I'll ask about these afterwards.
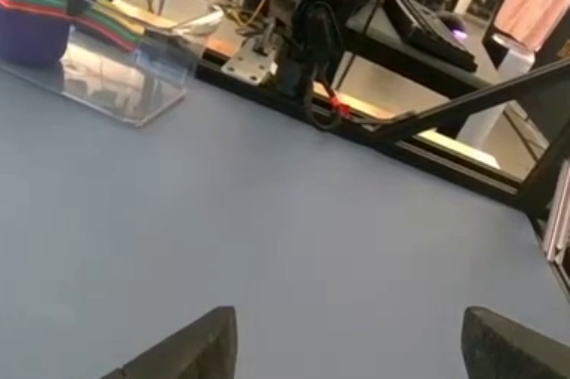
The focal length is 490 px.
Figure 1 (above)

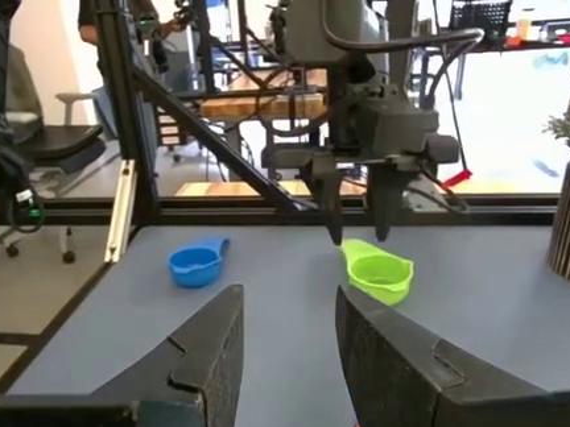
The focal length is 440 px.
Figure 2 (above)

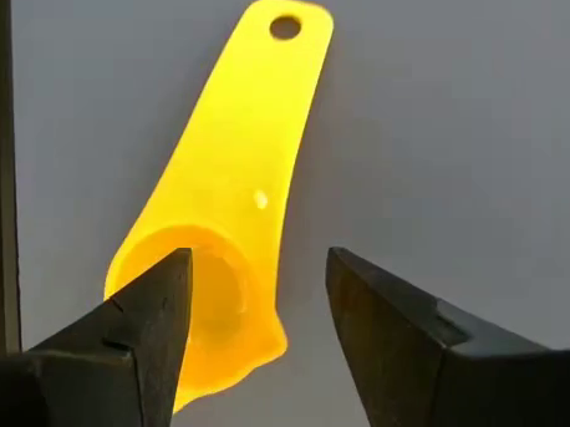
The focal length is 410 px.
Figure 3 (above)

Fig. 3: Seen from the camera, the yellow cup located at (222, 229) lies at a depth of 102 mm.
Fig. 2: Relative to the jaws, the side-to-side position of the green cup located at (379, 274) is 113 mm to the right.
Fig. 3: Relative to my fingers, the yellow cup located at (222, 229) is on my left.
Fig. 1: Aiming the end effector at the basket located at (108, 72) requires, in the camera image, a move up.
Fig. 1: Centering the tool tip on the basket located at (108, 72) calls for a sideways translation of 201 mm to the left.
